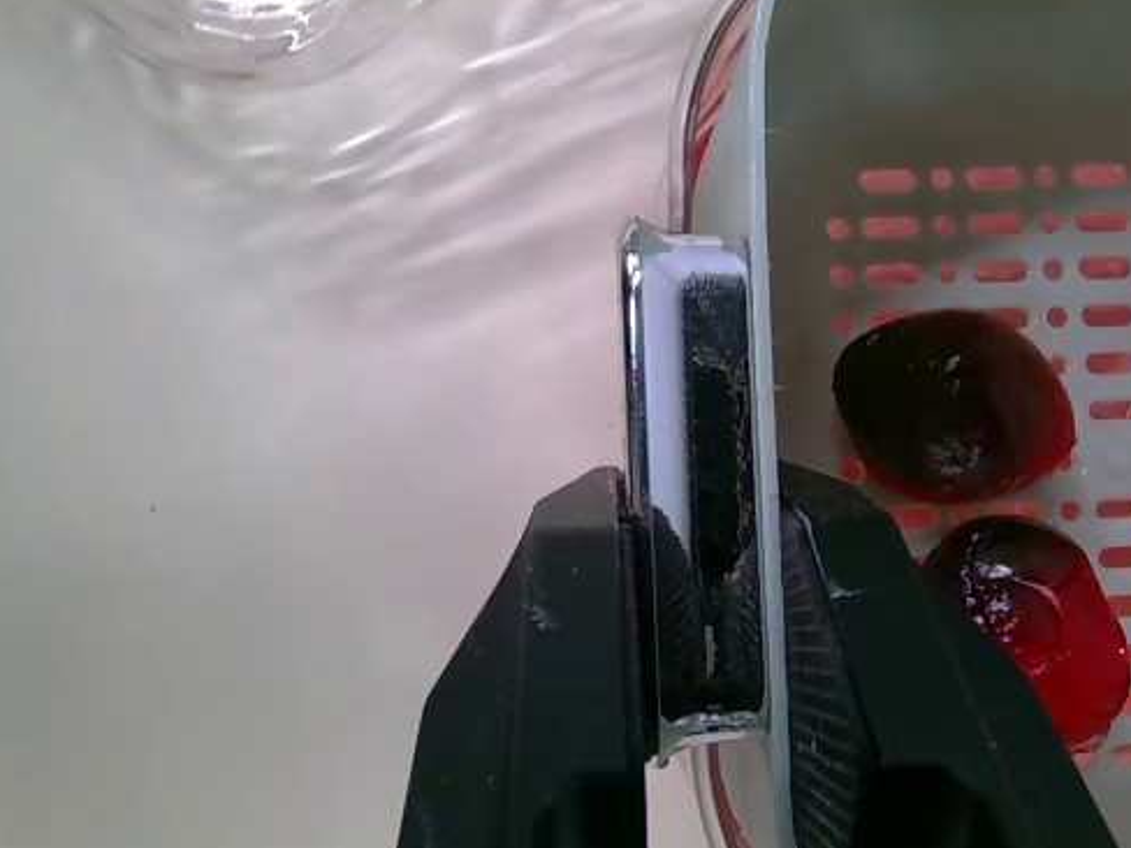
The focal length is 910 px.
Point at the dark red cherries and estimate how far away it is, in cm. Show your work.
Location: (949, 399)
Edges: (851, 442), (1054, 369)
Size in pixels = sqrt((1054 - 851)^2 + (442 - 369)^2) = 216 px
Real size ≈ 3.2 cm
Distance from the camera = focal length * real size / size in pixels = 910 * 3.2 / 216 = 13.5 cm
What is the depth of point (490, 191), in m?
0.18
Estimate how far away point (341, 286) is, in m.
0.18
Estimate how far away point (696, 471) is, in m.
0.08
